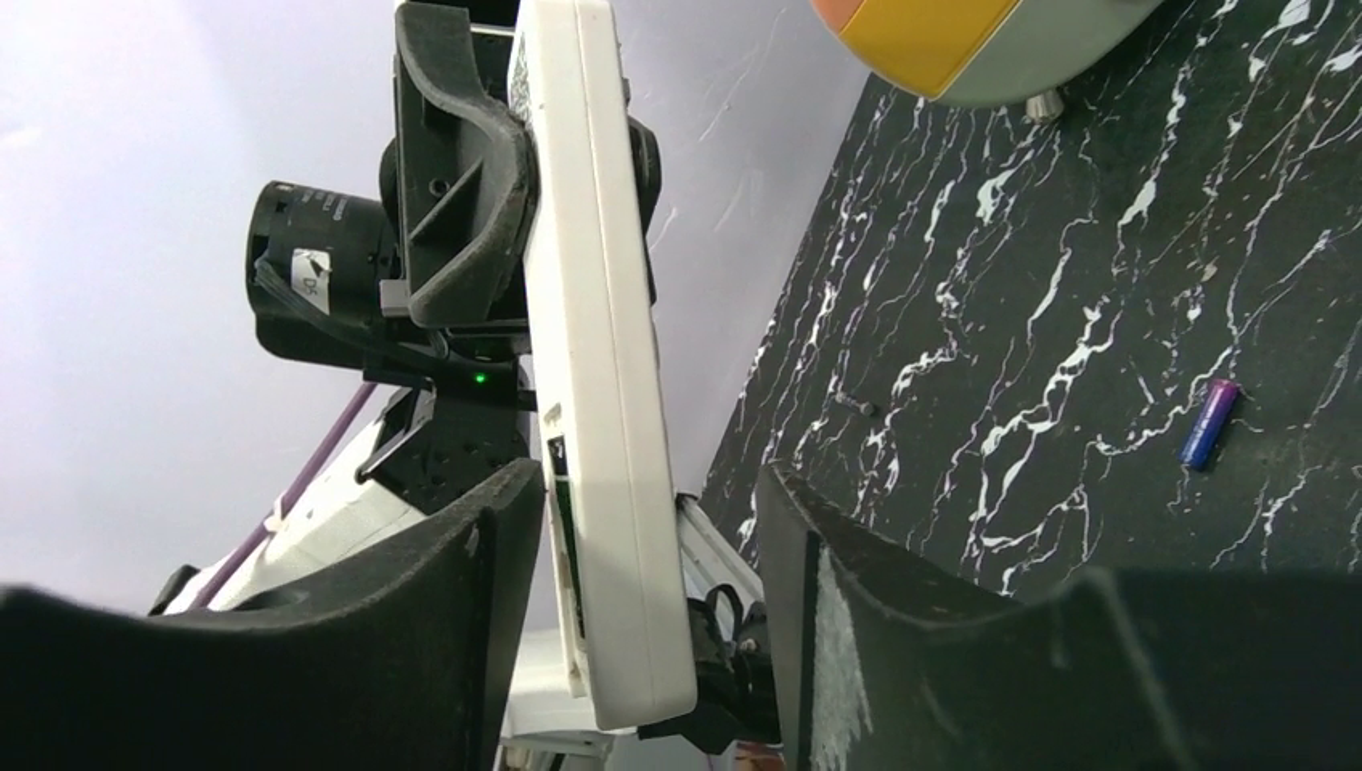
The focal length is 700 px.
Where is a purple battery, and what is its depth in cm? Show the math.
Position in the image: (1223, 392)
Opposite edges: (1190, 466), (1227, 381)
Apparent size = √((1227 - 1190)² + (466 - 381)²) = 93 px
Actual size ≈ 4.3 cm
Depth = focal length · actual size / apparent size = 700 · 4.3 / 93 = 32.4 cm
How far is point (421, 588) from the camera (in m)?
0.080
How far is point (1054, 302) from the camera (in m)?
0.433
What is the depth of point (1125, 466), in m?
0.360
